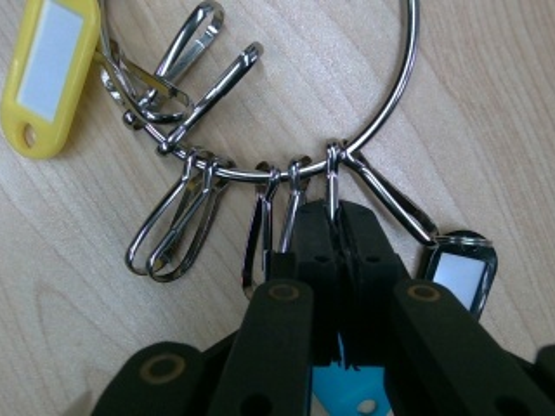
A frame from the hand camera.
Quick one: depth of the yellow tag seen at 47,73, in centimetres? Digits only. 9.8
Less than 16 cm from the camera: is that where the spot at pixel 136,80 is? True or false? True
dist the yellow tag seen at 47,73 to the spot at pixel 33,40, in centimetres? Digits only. 0.8
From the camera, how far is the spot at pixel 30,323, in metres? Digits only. 0.113
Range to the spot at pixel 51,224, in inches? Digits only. 4.3
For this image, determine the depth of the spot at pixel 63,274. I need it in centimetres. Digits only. 11.1
